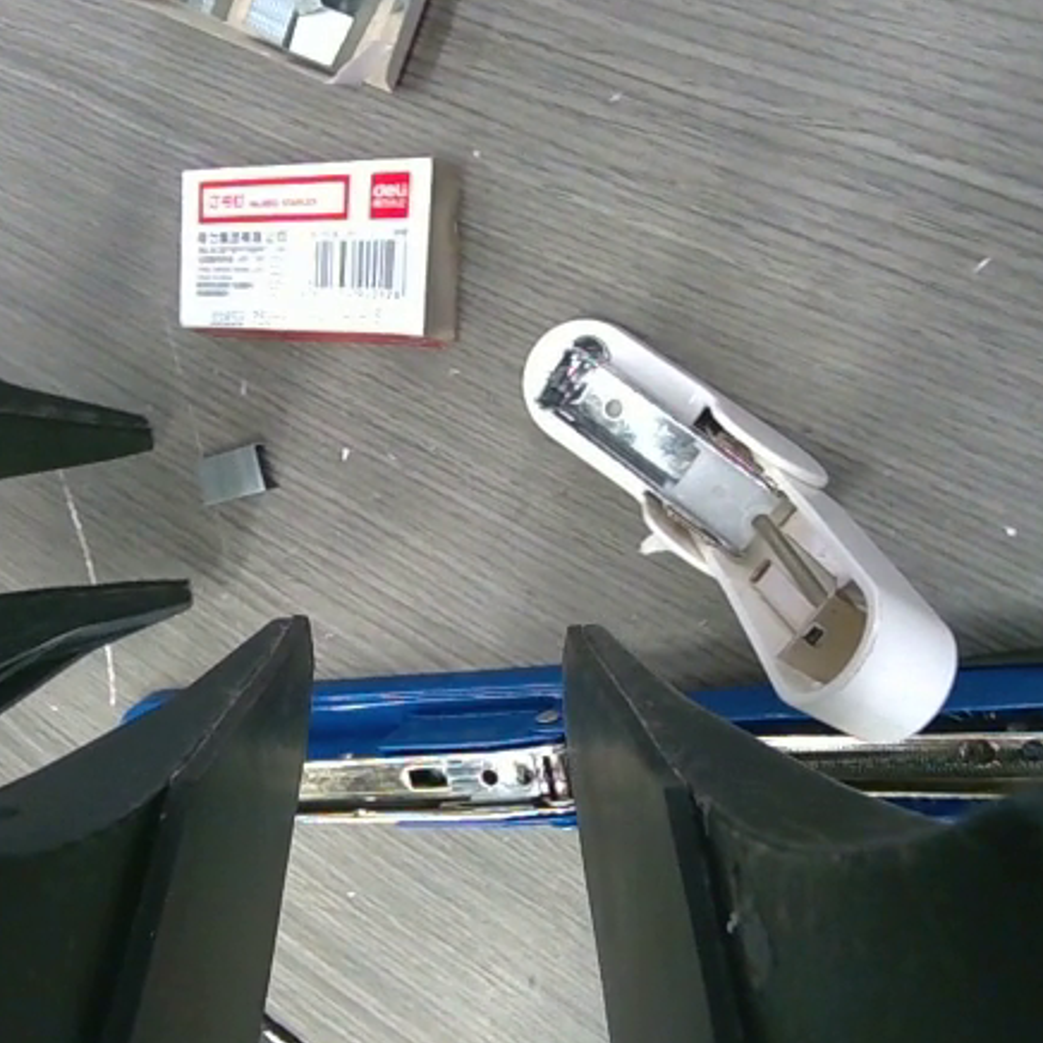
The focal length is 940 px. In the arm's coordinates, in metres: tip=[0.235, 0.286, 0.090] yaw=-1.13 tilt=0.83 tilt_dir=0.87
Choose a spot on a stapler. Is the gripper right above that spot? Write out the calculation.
Stapler: pixel (438, 771)
Going straight down, the gripper lands at: (579, 564)
Error right in the image ≈ -0.024 m
Error up in the image ≈ -0.045 m
Image right, in the arm's axes = (cos(yaw), sin(yaw)) = (cos(-1.13), sin(-1.13)) = (0.427, -0.904)
Image up, in the arm's axes = (-sin(yaw), cos(yaw)) = (0.904, 0.427)
Move = error right × image right + error up × image up = -0.024 × (0.427, -0.904) + (-0.045) × (0.904, 0.427) = (-0.051, 0.002) m
Target = tip + move = (0.235, 0.286) + (-0.051, 0.002) = (0.184, 0.288) m
Length of the move = √((-0.051)² + 0.002²) = 0.051 m
Lined up (within 0.02 m)? 0.051 ≥ 0.02, so no
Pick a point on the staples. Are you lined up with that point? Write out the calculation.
Staples: pixel (235, 472)
Going straight down, the gripper lands at: (579, 564)
Error right in the image ≈ -0.095 m
Error up in the image ≈ 0.018 m
Image right, in the arm's axes = (cos(yaw), sin(yaw)) = (cos(-1.13), sin(-1.13)) = (0.427, -0.904)
Image up, in the arm's axes = (-sin(yaw), cos(yaw)) = (0.904, 0.427)
Move = error right × image right + error up × image up = -0.095 × (0.427, -0.904) + 0.018 × (0.904, 0.427) = (-0.024, 0.094) m
Target = tip + move = (0.235, 0.286) + (-0.024, 0.094) = (0.211, 0.380) m
Length of the move = √((-0.024)² + 0.094²) = 0.097 m
Lined up (within 0.02 m)? 0.097 ≥ 0.02, so no
